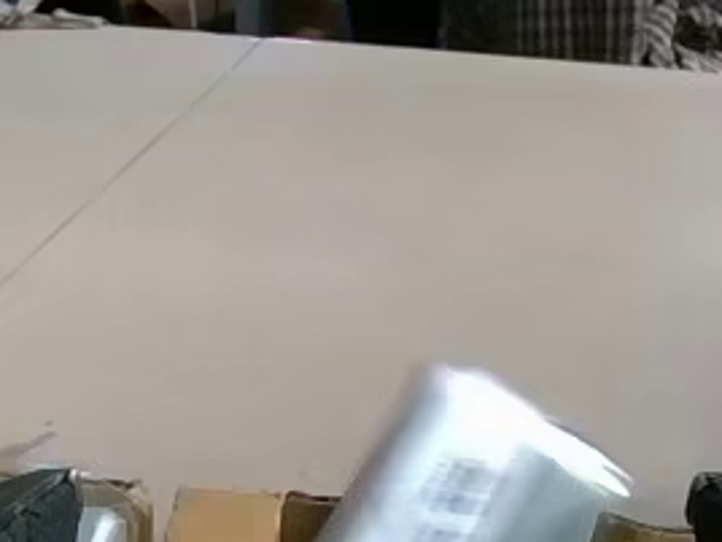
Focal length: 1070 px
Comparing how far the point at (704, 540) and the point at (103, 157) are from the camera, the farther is the point at (103, 157).
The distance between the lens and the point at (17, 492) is 9.2 cm.
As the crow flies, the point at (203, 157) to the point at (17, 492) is 34.8 cm.
